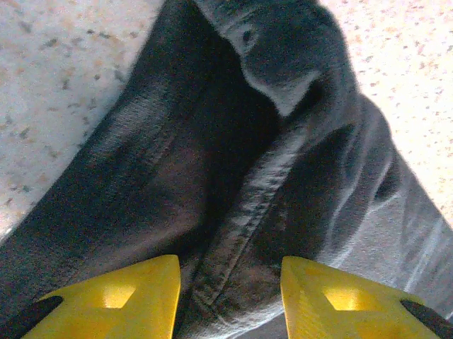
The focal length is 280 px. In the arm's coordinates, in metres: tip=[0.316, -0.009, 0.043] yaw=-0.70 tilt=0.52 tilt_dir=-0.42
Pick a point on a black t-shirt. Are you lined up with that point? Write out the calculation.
Black t-shirt: pixel (213, 177)
Going straight down, the gripper lands at: (217, 254)
Offset right in the image ≈ 0.008 m
Offset up in the image ≈ 0.023 m
Image right, in the arm's axes = (cos(yaw), sin(yaw)) = (cos(-0.70), sin(-0.70)) = (0.765, -0.644)
Image up, in the arm's axes = (-sin(yaw), cos(yaw)) = (0.644, 0.765)
Move = offset right * image right + offset up * image up = 0.008 * (0.765, -0.644) + 0.023 * (0.644, 0.765) = (0.021, 0.012) m
Target = tip + move = (0.316, -0.009) + (0.021, 0.012) = (0.337, 0.003) m
Distance to move = sqrt(0.021^2 + 0.012^2) = 0.024 m
Lined up (within 0.02 m)? 0.024 >= 0.02, so no
